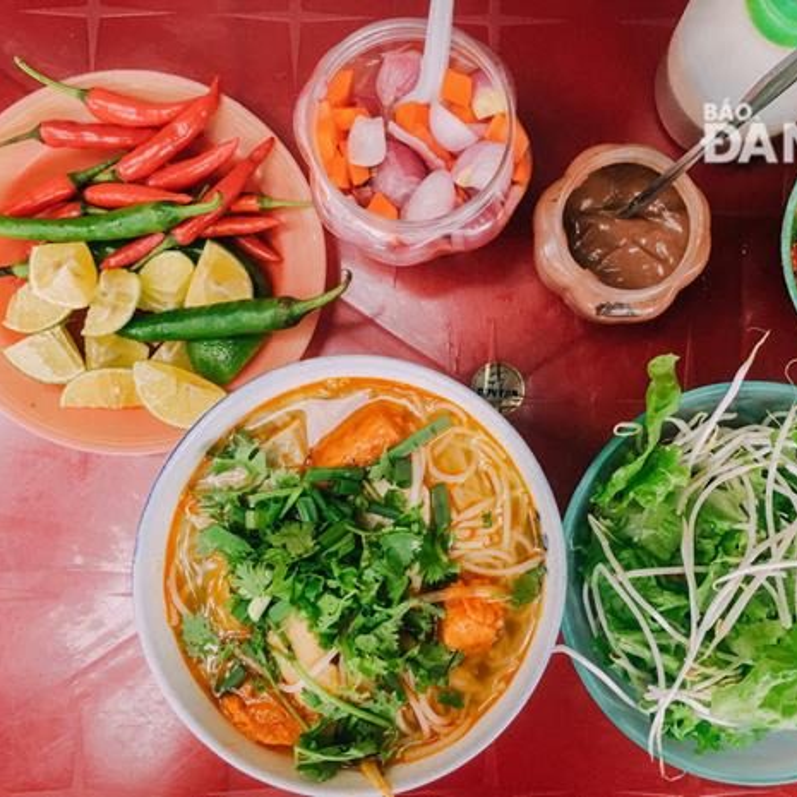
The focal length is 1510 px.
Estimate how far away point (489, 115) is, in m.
0.68
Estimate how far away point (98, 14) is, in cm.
73.1
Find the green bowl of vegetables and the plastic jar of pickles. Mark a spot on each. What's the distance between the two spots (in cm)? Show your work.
Green bowl of vegetables: pixel (734, 559), depth ≈ 64.7 cm
Plastic jar of pickles: pixel (412, 146), depth ≈ 68.0 cm
Offset in the image plane ≈ 23.0 cm
Depth offset = 68.0 - 64.7 = 3.3 cm
Total distance = √(offset in the image plane² + depth offset²) = √(23.0² + 3.3²) = 23.2 cm
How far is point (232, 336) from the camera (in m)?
0.69
